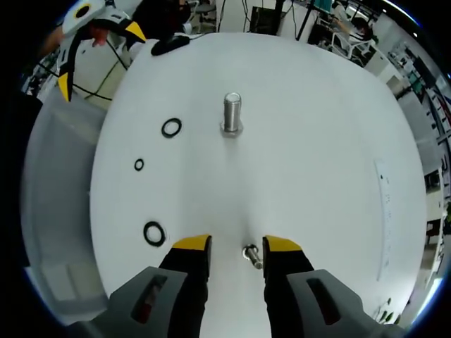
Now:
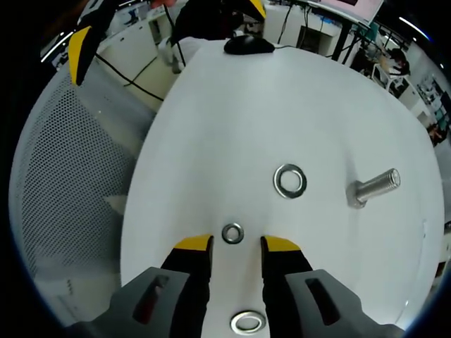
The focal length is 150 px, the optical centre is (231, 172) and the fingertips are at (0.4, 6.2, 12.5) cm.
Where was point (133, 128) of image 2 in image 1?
[96, 129]
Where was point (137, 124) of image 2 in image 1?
[97, 128]
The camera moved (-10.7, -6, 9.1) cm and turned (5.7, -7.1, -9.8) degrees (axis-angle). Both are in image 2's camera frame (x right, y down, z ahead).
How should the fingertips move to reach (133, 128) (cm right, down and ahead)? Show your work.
In image 1: (96, 129)
Lens distortion: too large to triangulate
Depth by eye ≈ 16.0 cm
Right of the camera ≈ -12.8 cm
Down from the camera ≈ -5.7 cm
From the fingertips = (right, down, depth) − fingertips = (-12.8, -5.7, 16.0) − (0.4, 6.2, 12.5) = (-13.2, -11.9, 3.5) cm
Between the fingers? no
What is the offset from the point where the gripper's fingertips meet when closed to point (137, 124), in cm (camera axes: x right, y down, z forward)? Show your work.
In image 1: (97, 128)
Lens distortion: too large to triangulate
Depth by eye ≈ 16.5 cm
Right of the camera ≈ -12.6 cm
Down from the camera ≈ -6.3 cm
From the fingertips = (right, down, depth) − fingertips = (-12.6, -6.3, 16.5) − (0.4, 6.2, 12.5) = (-13.0, -12.5, 4.0) cm
Between the fingers? no
